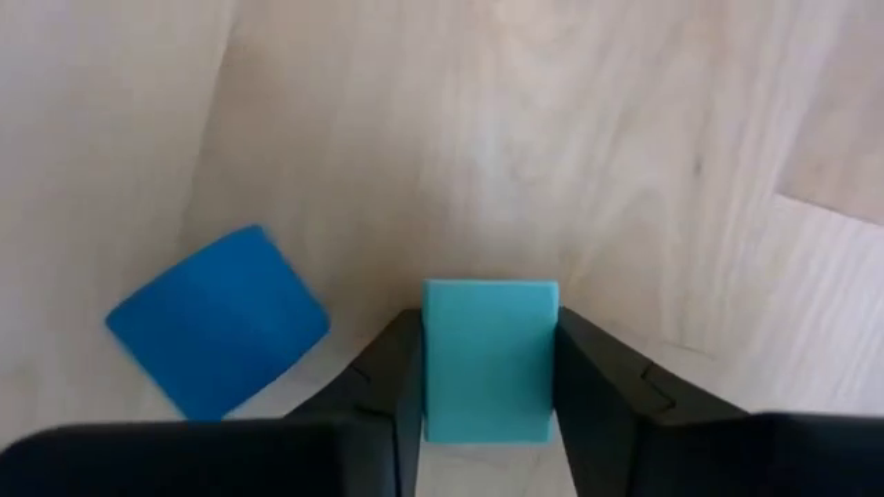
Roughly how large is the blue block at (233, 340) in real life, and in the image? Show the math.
Physical span ≈ 2.9 cm
Edge pixels: (176, 266), (267, 384)
Span in pixels = √((267 - 176)² + (384 - 266)²) = 149 px
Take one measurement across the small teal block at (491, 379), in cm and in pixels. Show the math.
Physical span ≈ 3.5 cm
Edge pixels: (491, 280), (491, 442)
Span in pixels = 442 - 280 = 162 px
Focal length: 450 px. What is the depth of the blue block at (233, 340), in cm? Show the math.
Depth = focal length · physical span / span in pixels = 450 · 2.9 / 149 = 8.8 cm
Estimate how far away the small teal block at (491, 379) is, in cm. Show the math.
Depth = focal length · physical span / span in pixels = 450 · 3.5 / 162 = 9.7 cm
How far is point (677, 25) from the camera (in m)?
0.108
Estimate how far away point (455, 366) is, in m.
0.093
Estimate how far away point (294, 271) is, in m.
0.104
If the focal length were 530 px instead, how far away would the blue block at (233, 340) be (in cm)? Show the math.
Depth = focal length · physical span / span in pixels = 530 · 2.9 / 149 = 10.3 cm
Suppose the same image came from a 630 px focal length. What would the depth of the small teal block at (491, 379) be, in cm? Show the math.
Depth = focal length · physical span / span in pixels = 630 · 3.5 / 162 = 13.6 cm
